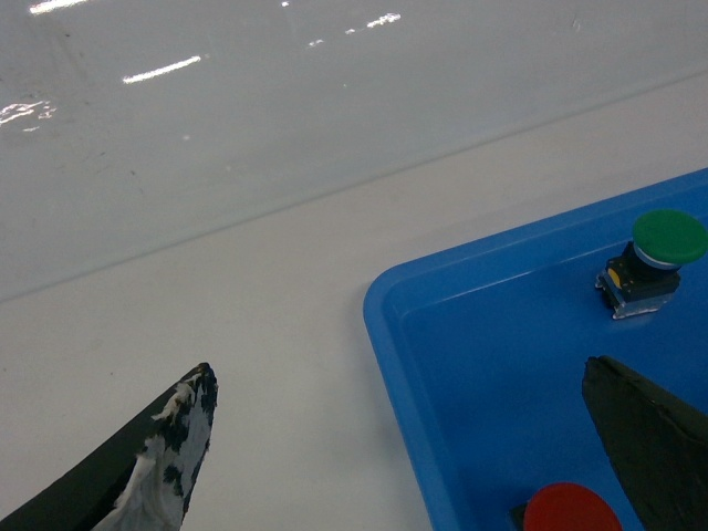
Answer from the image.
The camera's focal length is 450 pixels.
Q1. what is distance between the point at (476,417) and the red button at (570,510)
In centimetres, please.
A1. Just about 9.9 centimetres.

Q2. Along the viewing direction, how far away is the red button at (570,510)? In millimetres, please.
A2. Somewhere near 186 millimetres.

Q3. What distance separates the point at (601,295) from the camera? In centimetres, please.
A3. 31.7 centimetres from the camera.

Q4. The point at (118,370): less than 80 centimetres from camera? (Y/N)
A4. Y

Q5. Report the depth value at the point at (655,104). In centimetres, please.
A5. The depth is 43.4 centimetres.

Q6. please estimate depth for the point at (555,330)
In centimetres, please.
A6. Its depth is about 30.8 centimetres.

